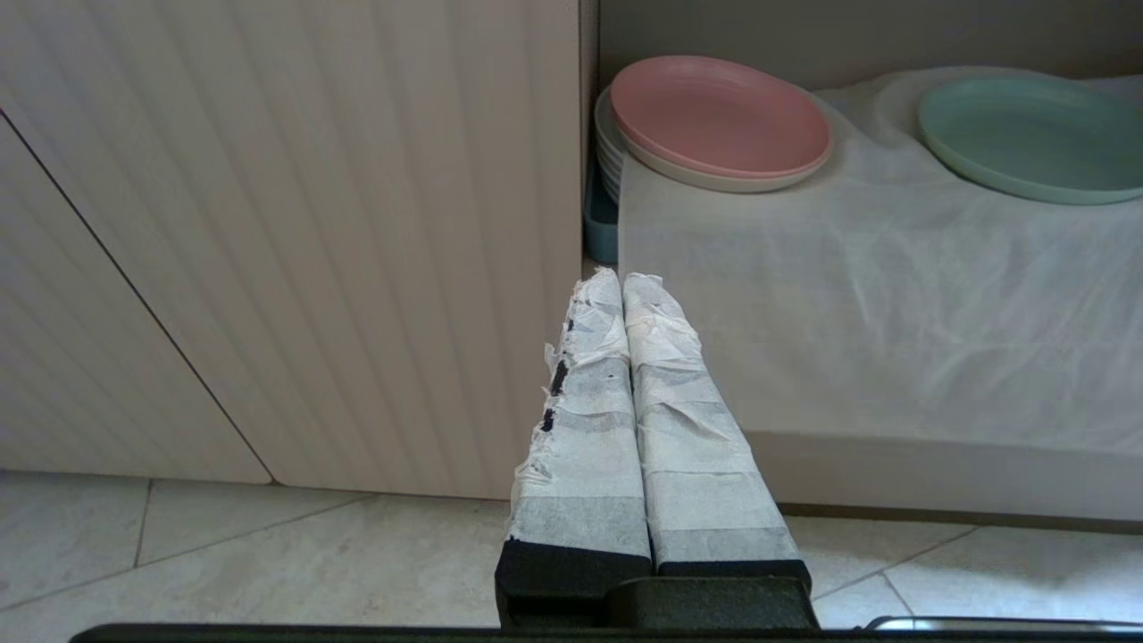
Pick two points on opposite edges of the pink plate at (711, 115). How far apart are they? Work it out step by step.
Actual span ≈ 19.4 cm
Edges: (611, 93), (829, 142)
Span in the image = √((829 - 611)² + (142 - 93)²) = 223 px
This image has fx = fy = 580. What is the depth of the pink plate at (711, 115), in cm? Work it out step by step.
Distance = focal length · actual span / span in the image = 580 · 19.4 / 223 = 50.5 cm
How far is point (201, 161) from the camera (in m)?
0.41
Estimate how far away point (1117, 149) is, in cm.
50.6
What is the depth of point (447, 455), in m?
0.68
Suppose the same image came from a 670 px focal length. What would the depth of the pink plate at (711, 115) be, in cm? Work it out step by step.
Distance = focal length · actual span / span in the image = 670 · 19.4 / 223 = 58.3 cm
